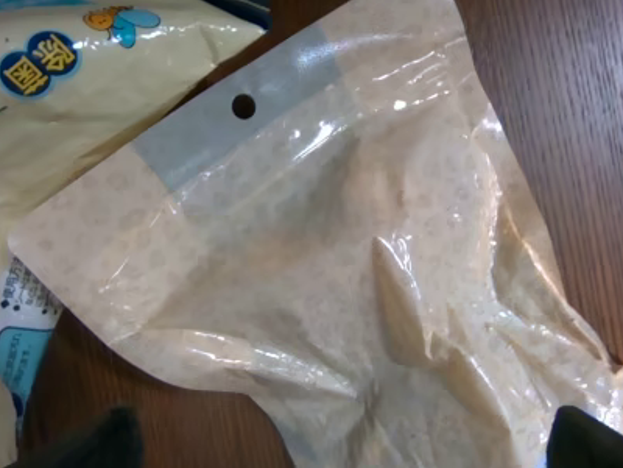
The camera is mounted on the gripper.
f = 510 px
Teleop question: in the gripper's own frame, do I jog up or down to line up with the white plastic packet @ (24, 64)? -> up
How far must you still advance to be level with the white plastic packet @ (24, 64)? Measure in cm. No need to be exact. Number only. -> 7
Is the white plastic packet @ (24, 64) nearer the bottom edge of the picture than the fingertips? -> no
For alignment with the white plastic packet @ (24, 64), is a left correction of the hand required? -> yes
